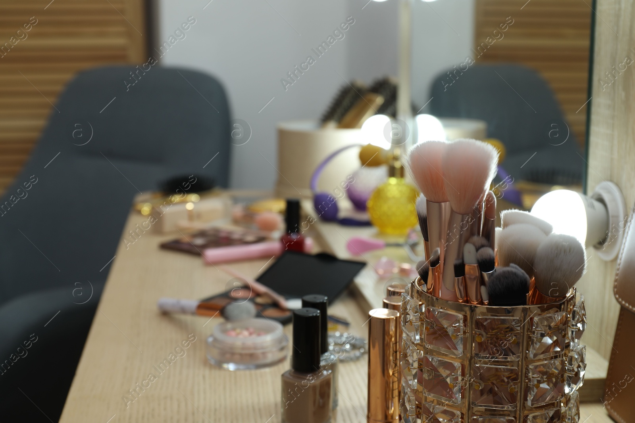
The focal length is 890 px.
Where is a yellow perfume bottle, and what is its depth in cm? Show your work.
Location: (393, 201)
Endpoints: (392, 234), (397, 148)
Apparent size = √((397 - 392)² + (234 - 148)²) = 86 px
Actual size ≈ 9.5 cm
Distance = focal length · actual size / apparent size = 890 · 9.5 / 86 = 98.3 cm
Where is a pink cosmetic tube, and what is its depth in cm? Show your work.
Location: (248, 251)
Endpoints: (203, 257), (312, 244)
Apparent size = √((312 - 203)² + (257 - 244)²) = 110 px
Actual size ≈ 11.8 cm
Distance = focal length · actual size / apparent size = 890 · 11.8 / 110 = 95.5 cm
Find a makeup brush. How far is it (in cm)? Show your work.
Location: (465, 193)
Endpoints: (447, 286), (474, 139)
Apparent size = √((474 - 447)² + (286 - 139)²) = 149 px
Actual size ≈ 9.0 cm
Distance = focal length · actual size / apparent size = 890 · 9.0 / 149 = 53.8 cm
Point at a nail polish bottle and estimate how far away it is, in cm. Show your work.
Location: (324, 339)
Endpoints: (314, 293), (336, 406)
Apparent size = √((336 - 314)² + (406 - 293)²) = 115 px
Actual size ≈ 8.2 cm
Distance = focal length · actual size / apparent size = 890 · 8.2 / 115 = 63.5 cm
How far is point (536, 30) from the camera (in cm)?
77.6
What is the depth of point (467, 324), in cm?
54.6
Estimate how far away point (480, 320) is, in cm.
54.3
